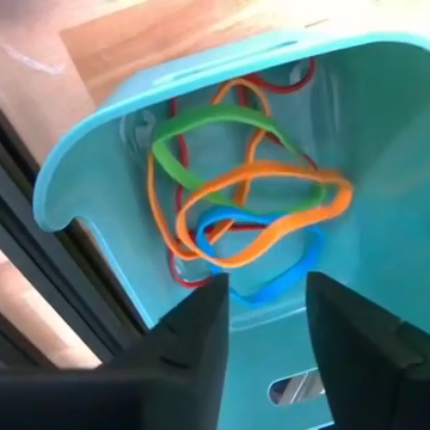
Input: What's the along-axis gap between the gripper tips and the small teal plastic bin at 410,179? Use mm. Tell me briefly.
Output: I'd say 24 millimetres.
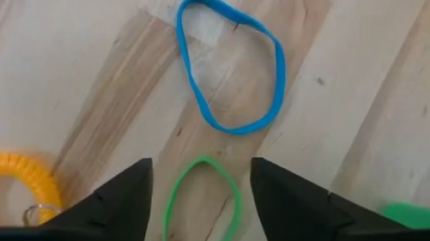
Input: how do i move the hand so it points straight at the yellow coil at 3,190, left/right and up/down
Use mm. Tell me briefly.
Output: About 93 millimetres to the left and 20 millimetres down.
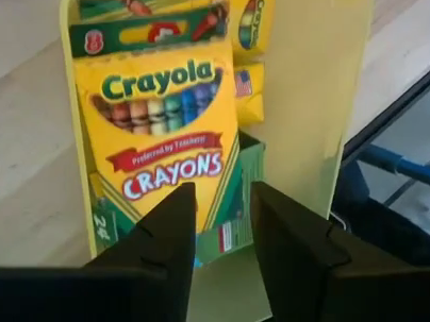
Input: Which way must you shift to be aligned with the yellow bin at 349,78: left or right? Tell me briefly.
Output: I'm going with right.
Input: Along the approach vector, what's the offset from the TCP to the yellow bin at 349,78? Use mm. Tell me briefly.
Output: About 66 millimetres.
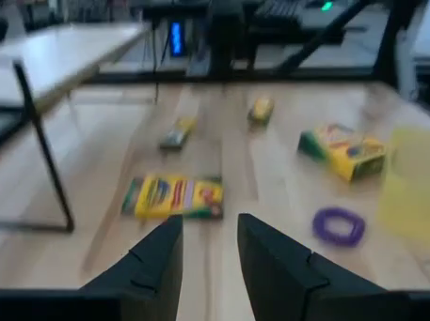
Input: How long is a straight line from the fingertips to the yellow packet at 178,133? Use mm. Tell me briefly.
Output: Looks like 371 millimetres.
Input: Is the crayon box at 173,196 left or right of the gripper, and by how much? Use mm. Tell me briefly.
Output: 24 millimetres to the left.
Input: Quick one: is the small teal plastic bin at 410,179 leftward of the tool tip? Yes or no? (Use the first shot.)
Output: No.
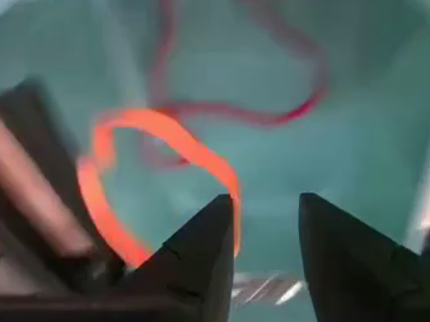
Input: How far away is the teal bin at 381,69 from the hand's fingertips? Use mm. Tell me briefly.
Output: Something like 63 millimetres.
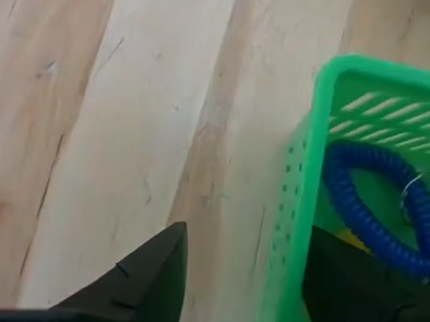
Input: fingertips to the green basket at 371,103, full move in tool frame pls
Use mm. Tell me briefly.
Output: Approximately 37 millimetres to the right, 39 millimetres up and 6 millimetres forward.
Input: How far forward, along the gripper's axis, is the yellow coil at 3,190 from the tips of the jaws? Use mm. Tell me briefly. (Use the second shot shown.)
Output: Looks like 14 millimetres.
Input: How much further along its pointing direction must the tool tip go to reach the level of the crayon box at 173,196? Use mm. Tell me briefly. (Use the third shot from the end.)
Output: 227 millimetres along the approach axis.
